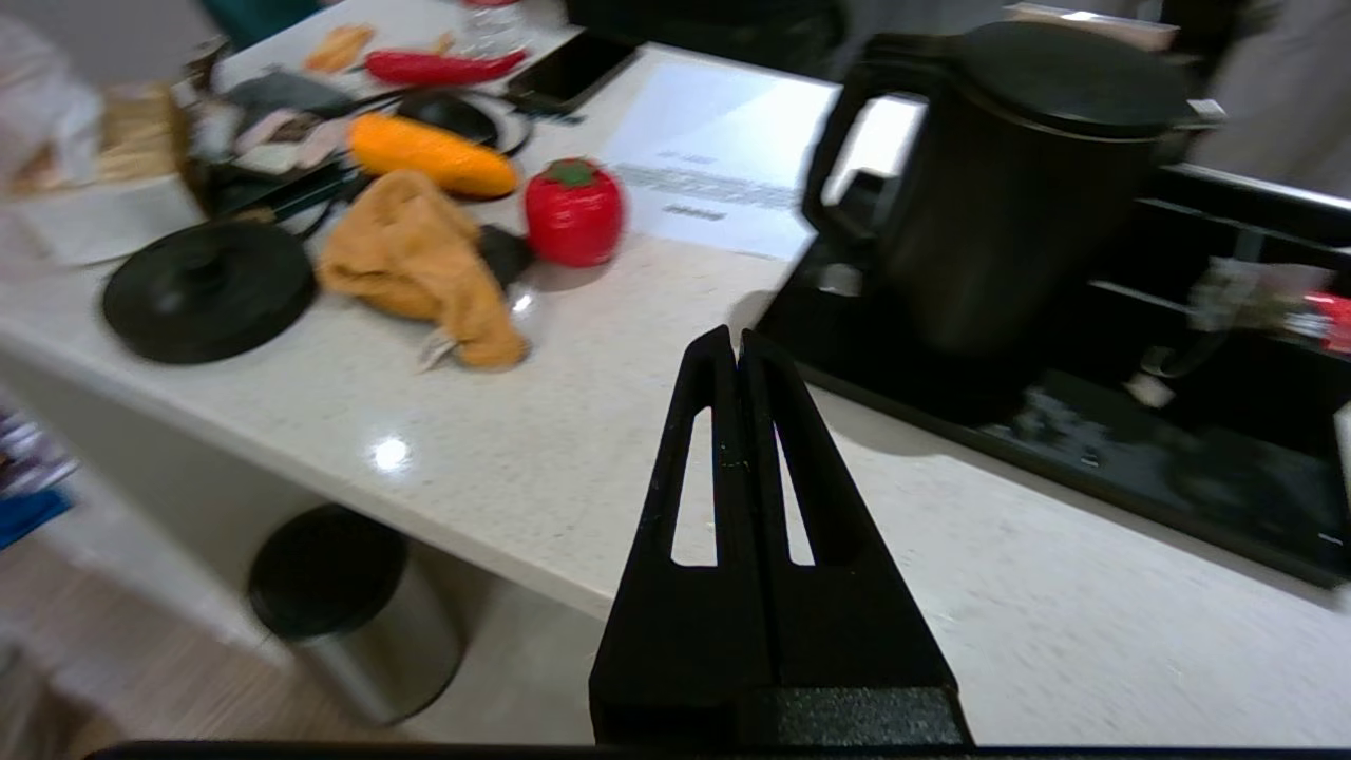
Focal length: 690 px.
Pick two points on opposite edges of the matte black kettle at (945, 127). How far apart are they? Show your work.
Actual size ≈ 15.6 cm
Edges: (858, 62), (1099, 242)
Size in pixels = √((1099 − 858)² + (242 − 62)²) = 301 px
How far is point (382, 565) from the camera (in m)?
0.890
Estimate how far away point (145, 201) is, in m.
0.467
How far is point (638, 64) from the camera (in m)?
0.721
